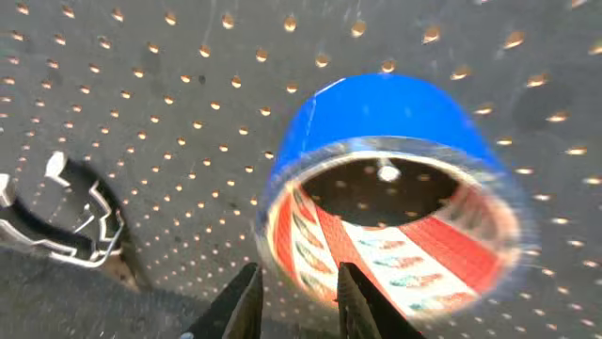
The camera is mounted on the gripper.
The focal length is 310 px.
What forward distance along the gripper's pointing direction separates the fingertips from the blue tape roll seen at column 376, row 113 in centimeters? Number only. 1.9
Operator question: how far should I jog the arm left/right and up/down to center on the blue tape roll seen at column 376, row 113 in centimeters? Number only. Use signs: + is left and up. (-2.3, 4.5)
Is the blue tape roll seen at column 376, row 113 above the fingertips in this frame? yes
